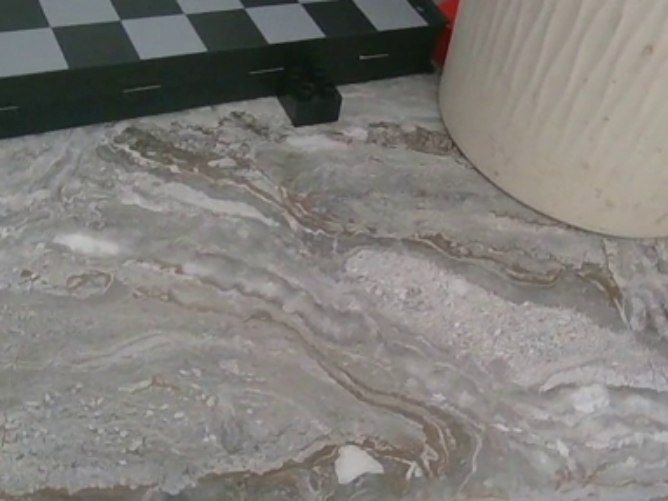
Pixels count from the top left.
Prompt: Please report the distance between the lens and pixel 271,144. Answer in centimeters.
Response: About 43.8 cm from the camera.

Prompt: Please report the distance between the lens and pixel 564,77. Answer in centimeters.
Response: About 37.1 cm from the camera.

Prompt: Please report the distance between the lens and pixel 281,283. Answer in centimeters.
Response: About 36.5 cm from the camera.

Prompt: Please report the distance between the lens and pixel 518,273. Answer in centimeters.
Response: About 39.8 cm from the camera.

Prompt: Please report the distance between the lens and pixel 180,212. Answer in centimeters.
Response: About 38.8 cm from the camera.

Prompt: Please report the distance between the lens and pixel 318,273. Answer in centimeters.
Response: About 37.4 cm from the camera.

